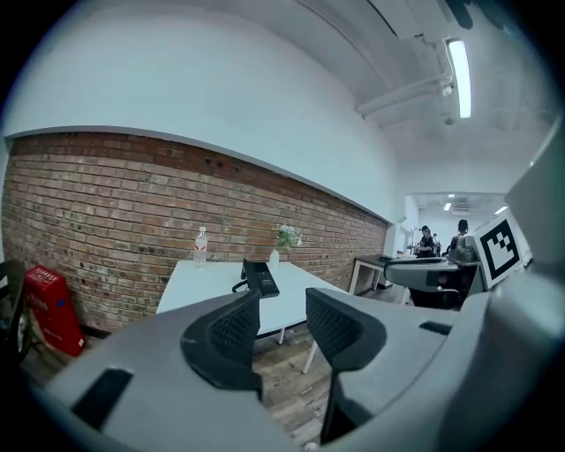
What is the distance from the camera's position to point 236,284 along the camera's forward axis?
54.4 centimetres

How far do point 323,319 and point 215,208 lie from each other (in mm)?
866

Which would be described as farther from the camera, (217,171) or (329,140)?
(329,140)

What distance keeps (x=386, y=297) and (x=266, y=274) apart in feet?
9.032

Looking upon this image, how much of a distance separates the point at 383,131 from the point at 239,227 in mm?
3164

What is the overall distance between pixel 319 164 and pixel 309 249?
76.6cm

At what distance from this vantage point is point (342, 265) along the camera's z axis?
157.7 centimetres

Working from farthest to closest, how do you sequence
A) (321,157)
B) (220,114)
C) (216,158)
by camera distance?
(321,157), (216,158), (220,114)

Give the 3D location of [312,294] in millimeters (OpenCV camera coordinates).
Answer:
(21, 49, 88)

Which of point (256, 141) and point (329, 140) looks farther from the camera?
point (329, 140)

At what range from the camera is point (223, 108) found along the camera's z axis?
0.611 m

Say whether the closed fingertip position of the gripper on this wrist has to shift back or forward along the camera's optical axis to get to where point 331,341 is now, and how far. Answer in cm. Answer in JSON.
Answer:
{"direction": "back", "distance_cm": 4.8}

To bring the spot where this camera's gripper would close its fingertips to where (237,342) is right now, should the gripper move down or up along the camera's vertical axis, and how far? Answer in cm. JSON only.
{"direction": "down", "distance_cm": 2.4}

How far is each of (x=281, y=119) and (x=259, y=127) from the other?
0.211 meters

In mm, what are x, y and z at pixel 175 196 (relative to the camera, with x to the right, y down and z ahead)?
(-640, -172, 654)

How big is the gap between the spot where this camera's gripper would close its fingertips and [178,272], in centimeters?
70.6

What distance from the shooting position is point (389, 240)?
245.9 centimetres

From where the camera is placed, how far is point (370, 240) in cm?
201.6

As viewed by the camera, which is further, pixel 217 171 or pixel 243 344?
pixel 217 171

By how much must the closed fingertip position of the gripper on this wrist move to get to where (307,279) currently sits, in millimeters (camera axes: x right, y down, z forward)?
(140, 282, 680)

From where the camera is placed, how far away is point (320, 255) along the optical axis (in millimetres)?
1338

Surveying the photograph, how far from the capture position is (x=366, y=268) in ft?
6.703

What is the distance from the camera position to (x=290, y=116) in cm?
86.2

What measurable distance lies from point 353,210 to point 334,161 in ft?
2.511

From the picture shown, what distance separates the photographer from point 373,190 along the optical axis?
167.3cm

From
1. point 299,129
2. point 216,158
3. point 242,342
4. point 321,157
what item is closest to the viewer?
point 242,342

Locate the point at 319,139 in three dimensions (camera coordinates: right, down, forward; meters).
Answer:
(0.310, -0.761, 1.036)
